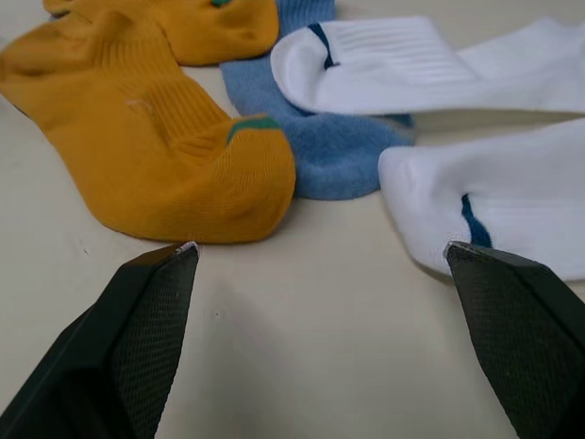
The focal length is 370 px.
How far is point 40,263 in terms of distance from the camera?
0.419 feet

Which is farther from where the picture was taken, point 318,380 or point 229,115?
point 229,115

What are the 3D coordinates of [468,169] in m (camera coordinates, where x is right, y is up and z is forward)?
(0.067, 0.019, 0.139)

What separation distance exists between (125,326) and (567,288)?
8.0cm

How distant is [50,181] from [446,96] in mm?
176

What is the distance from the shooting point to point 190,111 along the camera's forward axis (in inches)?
6.69

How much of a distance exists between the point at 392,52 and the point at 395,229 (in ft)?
0.35

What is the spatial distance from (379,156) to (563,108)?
0.10m

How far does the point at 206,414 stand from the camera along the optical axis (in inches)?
3.73

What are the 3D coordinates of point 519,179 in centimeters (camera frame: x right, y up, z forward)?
(8.5, 1.5, 13.7)

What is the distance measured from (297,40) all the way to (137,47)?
9.9 cm

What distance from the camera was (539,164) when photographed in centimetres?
14.2

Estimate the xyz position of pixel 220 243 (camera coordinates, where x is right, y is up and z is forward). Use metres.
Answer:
(-0.025, -0.008, 0.131)

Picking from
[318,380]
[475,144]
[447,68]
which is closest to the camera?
[318,380]

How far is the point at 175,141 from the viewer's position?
158mm

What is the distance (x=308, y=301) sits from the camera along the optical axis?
0.383 ft

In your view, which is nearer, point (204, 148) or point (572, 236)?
point (572, 236)

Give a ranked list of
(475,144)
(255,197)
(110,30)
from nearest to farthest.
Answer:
(255,197), (475,144), (110,30)

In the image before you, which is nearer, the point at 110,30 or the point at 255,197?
the point at 255,197

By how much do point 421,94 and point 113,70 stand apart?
0.17 metres

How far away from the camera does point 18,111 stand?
0.622 ft

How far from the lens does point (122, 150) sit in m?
0.15

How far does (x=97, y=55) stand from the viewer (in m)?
0.21
